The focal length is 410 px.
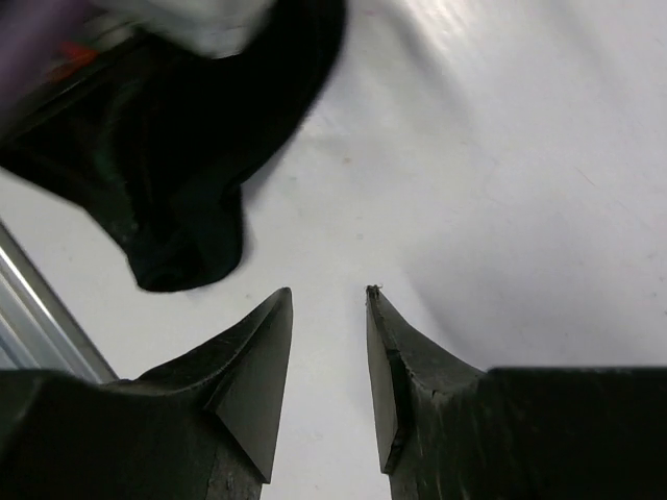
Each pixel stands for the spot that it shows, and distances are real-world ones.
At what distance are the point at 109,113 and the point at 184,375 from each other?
13.6 centimetres

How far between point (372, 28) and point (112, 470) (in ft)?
0.643

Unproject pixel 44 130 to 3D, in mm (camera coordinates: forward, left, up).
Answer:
(179, 132, 52)

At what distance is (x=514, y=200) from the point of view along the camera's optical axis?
19.1 cm

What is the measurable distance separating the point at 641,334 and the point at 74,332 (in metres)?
0.357

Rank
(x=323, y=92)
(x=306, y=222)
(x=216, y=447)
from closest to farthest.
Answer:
1. (x=216, y=447)
2. (x=323, y=92)
3. (x=306, y=222)

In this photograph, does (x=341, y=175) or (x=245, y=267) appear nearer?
(x=341, y=175)

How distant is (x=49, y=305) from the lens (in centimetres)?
29.9

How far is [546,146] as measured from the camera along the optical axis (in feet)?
0.595

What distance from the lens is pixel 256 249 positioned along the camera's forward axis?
9.36 inches

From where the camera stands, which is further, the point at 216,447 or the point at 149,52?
the point at 149,52

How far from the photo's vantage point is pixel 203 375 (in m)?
0.076

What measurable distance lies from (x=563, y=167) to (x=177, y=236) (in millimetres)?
203

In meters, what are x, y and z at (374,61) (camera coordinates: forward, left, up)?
(0.193, -0.015, 0.088)

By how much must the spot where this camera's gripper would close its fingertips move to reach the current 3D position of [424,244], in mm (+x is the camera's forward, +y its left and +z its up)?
(60, -47, 20)

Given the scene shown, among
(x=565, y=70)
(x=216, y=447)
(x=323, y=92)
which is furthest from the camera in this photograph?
(x=323, y=92)

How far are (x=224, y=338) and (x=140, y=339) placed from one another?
0.219 metres

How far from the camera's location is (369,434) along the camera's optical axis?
250mm

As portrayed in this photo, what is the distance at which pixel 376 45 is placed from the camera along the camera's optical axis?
190mm

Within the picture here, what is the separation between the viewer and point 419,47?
0.185m

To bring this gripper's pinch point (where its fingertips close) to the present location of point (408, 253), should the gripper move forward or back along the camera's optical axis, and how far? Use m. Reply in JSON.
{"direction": "forward", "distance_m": 0.064}

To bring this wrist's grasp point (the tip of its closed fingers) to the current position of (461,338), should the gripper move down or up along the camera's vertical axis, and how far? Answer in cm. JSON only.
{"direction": "down", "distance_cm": 2.9}

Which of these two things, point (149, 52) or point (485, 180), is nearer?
point (149, 52)

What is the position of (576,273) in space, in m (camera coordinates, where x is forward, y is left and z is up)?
(0.192, -0.111, -0.012)

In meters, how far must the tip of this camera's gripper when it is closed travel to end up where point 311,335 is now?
0.101

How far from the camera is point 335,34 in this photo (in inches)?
7.62

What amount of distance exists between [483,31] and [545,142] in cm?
5.6
